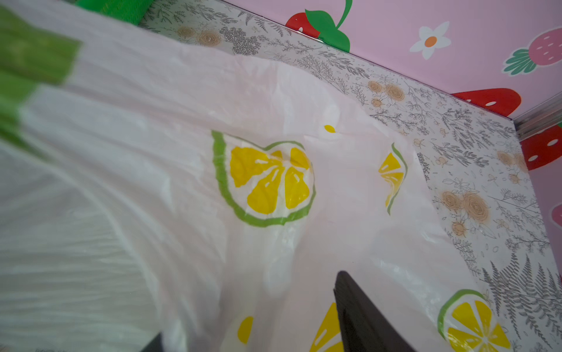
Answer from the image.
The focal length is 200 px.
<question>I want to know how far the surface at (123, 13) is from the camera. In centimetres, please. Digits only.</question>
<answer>25.8</answer>
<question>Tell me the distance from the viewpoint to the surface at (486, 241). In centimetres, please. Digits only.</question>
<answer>27.6</answer>
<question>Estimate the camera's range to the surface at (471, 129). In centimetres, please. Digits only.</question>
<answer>37.0</answer>
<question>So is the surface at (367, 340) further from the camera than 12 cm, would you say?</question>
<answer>no</answer>
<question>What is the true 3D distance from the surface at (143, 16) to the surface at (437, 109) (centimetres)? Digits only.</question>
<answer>56.3</answer>
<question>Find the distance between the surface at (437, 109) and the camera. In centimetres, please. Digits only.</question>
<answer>37.7</answer>
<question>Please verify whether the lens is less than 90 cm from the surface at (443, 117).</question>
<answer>yes</answer>
